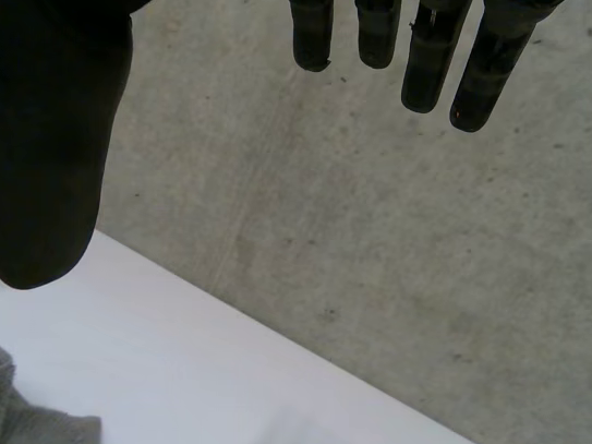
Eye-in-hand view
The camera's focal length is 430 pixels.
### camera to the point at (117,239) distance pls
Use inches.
32.8

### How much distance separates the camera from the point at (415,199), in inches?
25.8

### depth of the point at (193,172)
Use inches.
30.3

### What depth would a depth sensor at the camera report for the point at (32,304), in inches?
20.8

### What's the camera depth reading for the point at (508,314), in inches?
24.8

